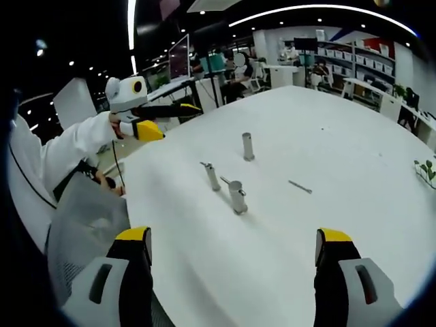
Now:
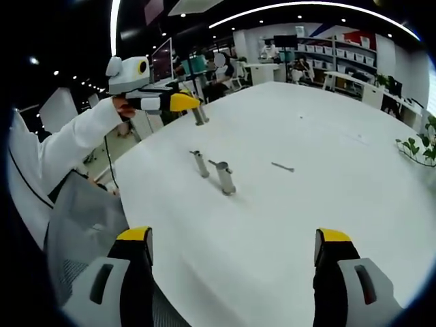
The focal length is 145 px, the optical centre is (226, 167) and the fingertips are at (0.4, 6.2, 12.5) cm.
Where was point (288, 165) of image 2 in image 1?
[306, 186]
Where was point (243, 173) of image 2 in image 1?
[257, 191]
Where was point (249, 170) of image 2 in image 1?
[264, 188]
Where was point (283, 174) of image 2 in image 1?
[300, 195]
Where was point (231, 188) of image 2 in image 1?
[242, 207]
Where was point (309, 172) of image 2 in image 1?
[327, 193]
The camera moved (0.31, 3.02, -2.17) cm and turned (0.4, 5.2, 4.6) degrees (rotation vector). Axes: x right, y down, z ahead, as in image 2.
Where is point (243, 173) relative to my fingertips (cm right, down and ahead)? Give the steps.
In image 1: (257, 191)
Lens distortion: small
Corrected for the turn = (257, 191) rotated by (-0.4, -5.2, -4.6) degrees = (245, 190)
Disparity in y = 190 - 173 = 17 px
Pixels from centre = 190 - 167 = 23 px
Depth = (focal length · move down - pixels from centre · move ahead) / disparity = (145 · 3.02 - 23 · (-2.17)) / 17 = (437.9 - (-49.91)) / 17 = 487.81 / 17 = 28.7 cm
Right of the camera = (x - centre x) · depth / focal length = (243 - 226) · 28.7 / 145 = 3.4 cm
Down from the camera = (y - centre y) · depth / focal length = (173 - 167) · 28.7 / 145 = 1.2 cm
Offset = (right, down, depth) - fingertips = (3.4, 1.2, 28.7) - (0.4, 6.2, 12.5) = (3.0, -5.0, 16.2) cm
Between the fingers? no
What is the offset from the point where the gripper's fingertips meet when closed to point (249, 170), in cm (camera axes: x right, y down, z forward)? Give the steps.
In image 1: (264, 188)
Lens distortion: small
Corrected for the turn = (264, 188) rotated by (-0.4, -5.2, -4.6) degrees = (252, 186)
Disparity in y = 186 - 170 = 16 px
Pixels from centre = 186 - 167 = 19 px
Depth = (focal length · move down - pixels from centre · move ahead) / disparity = (145 · 3.02 - 19 · (-2.17)) / 16 = (437.9 - (-41.23)) / 16 = 479.13 / 16 = 29.9 cm
Right of the camera = (x - centre x) · depth / focal length = (249 - 226) · 29.9 / 145 = 4.7 cm
Down from the camera = (y - centre y) · depth / focal length = (170 - 167) · 29.9 / 145 = 0.6 cm
Offset = (right, down, depth) - fingertips = (4.7, 0.6, 29.9) - (0.4, 6.2, 12.5) = (4.3, -5.6, 17.4) cm
Between the fingers? no
